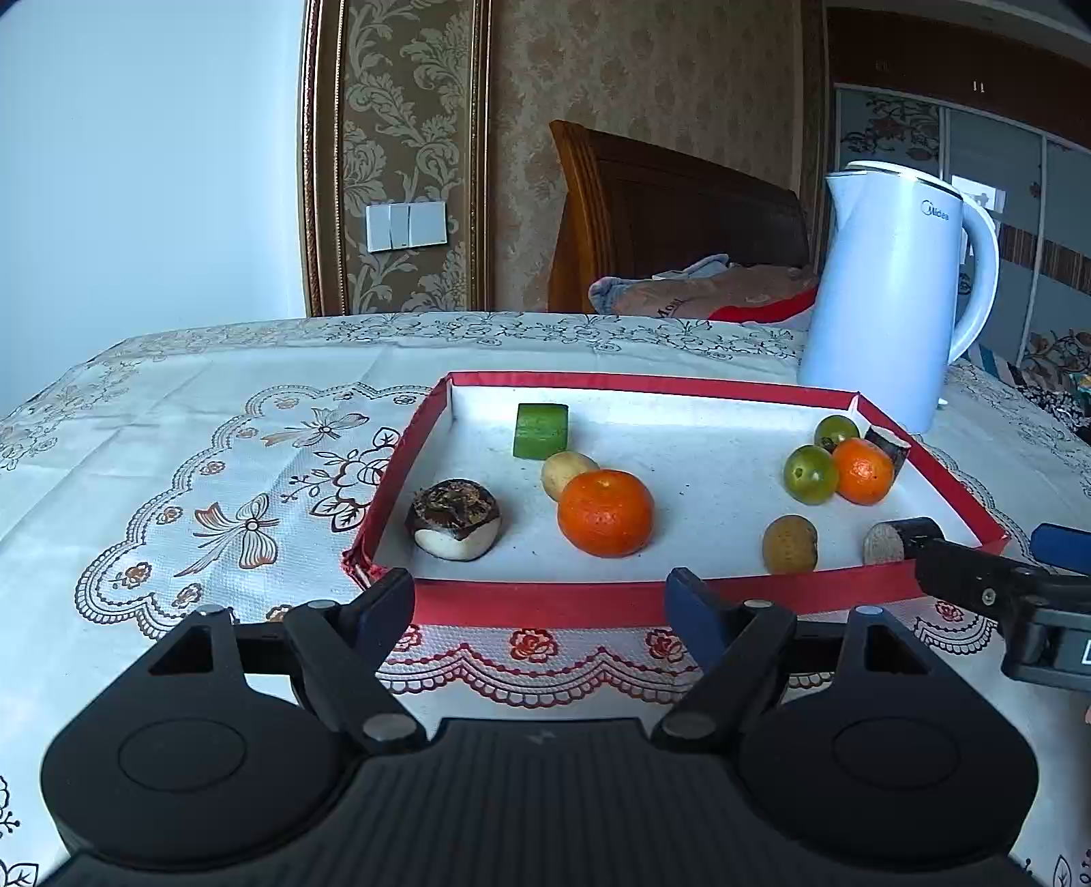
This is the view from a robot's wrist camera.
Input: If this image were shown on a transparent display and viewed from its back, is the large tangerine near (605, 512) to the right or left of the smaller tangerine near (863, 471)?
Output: right
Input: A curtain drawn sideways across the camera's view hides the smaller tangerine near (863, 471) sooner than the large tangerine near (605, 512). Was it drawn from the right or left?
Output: right
